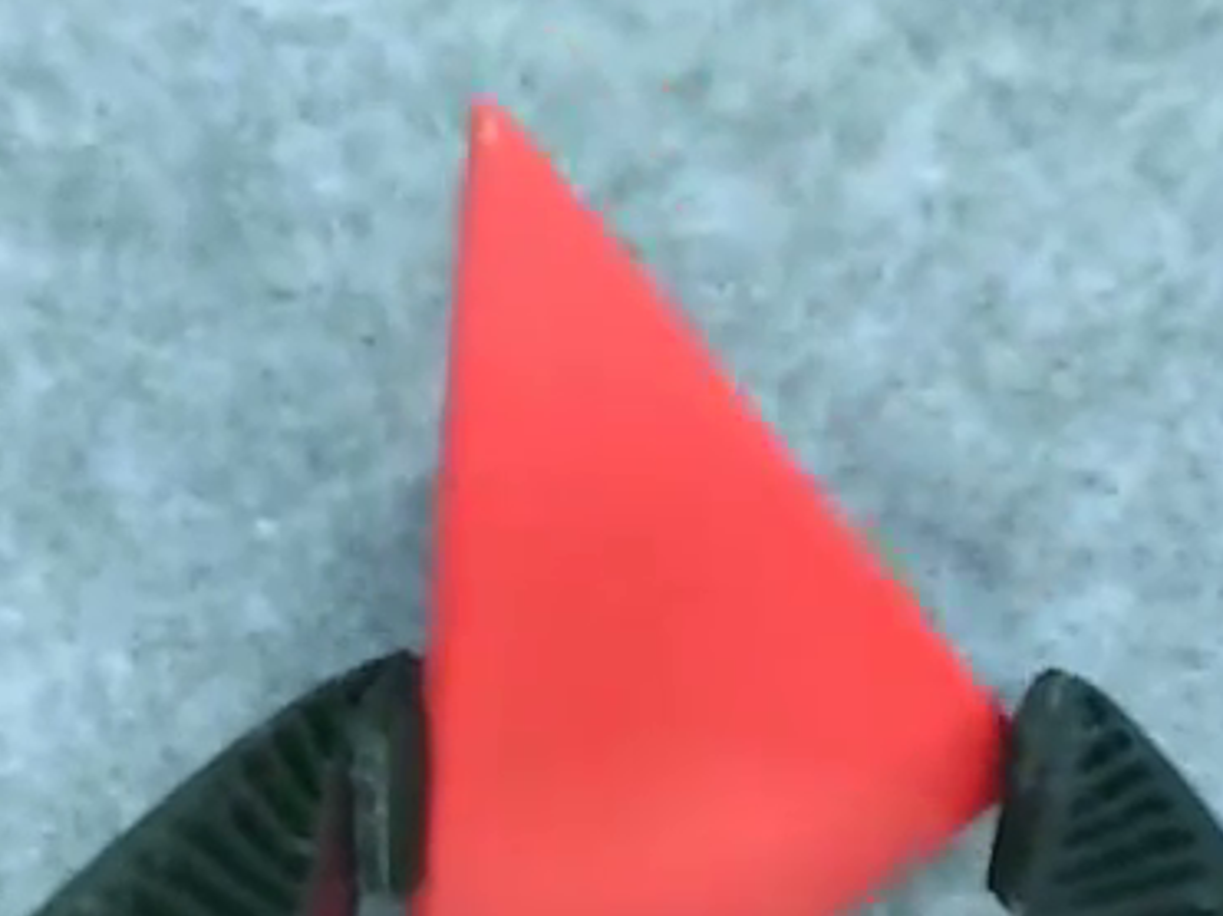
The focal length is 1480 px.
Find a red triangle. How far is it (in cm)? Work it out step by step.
Position in the image: (707, 726)
Opposite edges: (430, 659), (989, 701)
Span in the image = sqrt((989 - 430)**2 + (701 - 659)**2) = 561 px
True span ~ 4.3 cm
Distance = focal length * true span / span in the image = 1480 * 4.3 / 561 = 11.3 cm
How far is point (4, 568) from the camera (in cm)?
12.1
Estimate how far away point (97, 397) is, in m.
0.116
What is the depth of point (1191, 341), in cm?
11.4
